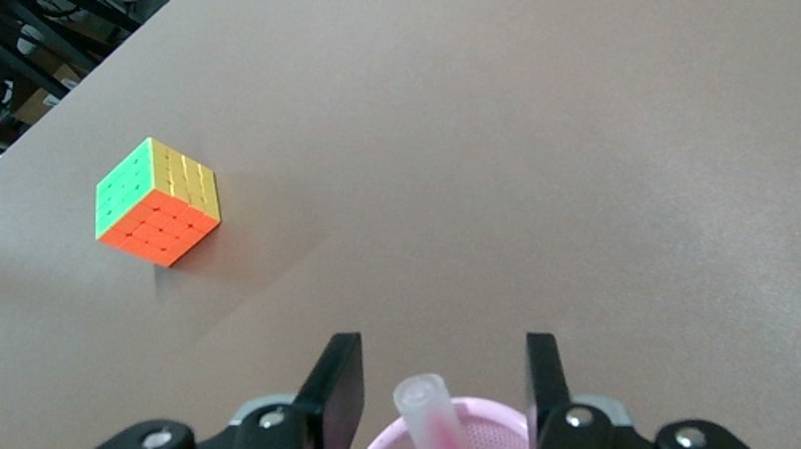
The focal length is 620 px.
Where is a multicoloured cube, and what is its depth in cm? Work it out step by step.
Location: (155, 209)
Edge pixels: (105, 178), (207, 233)
Span in the image = sqrt((207 - 105)^2 + (233 - 178)^2) = 116 px
Real span: about 8.5 cm
Distance = focal length * real span / span in the image = 620 * 8.5 / 116 = 45.4 cm
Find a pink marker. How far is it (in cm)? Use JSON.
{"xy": [424, 406], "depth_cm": 16.8}
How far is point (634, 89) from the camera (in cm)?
32.7
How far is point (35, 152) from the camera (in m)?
0.725
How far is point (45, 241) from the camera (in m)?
0.602
